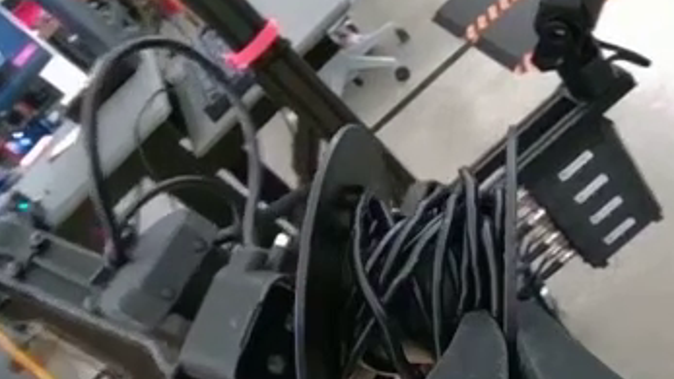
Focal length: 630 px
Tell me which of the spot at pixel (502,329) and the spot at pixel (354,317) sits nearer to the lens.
The spot at pixel (502,329).
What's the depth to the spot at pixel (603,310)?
1399 mm.
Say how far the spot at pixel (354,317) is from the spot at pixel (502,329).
55 mm.
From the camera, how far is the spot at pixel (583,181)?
715 mm.
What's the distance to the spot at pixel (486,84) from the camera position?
2417 mm.
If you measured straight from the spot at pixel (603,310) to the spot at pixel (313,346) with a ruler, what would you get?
1437 mm.
